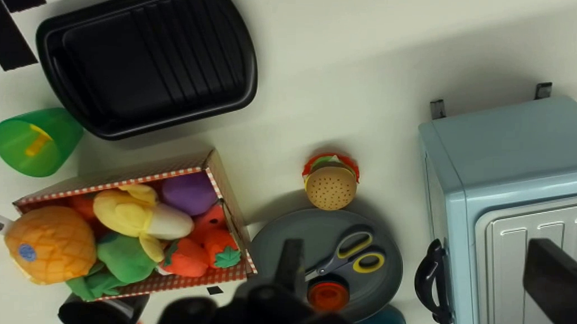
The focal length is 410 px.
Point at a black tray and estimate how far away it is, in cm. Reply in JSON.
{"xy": [152, 60], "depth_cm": 51.0}
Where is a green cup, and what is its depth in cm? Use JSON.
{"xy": [58, 132], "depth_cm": 51.0}
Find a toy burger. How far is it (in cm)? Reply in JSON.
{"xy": [331, 185], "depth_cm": 53.8}
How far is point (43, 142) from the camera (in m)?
0.526
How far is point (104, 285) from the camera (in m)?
0.543
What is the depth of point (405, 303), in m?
0.736
